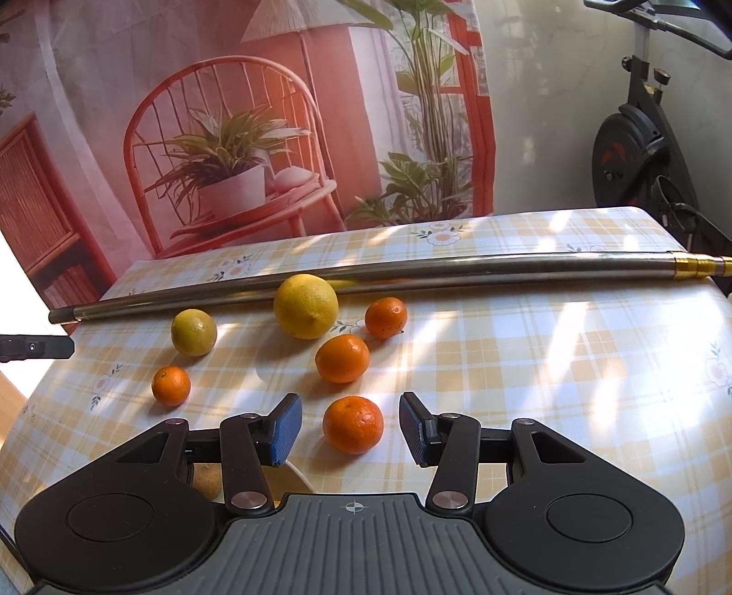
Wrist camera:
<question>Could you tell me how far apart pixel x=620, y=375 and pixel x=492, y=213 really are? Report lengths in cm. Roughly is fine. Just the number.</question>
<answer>92</answer>
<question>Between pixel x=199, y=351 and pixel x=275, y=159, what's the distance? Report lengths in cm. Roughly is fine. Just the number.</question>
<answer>49</answer>
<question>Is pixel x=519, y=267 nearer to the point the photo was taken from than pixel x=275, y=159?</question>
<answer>Yes.</answer>
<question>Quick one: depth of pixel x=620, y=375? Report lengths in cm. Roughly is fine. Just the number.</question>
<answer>20</answer>
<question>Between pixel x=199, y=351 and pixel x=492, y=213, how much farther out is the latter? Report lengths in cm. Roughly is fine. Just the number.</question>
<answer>68</answer>
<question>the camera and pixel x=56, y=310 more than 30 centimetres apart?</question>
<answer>Yes.</answer>
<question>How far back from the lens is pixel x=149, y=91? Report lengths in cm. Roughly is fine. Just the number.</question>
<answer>44</answer>
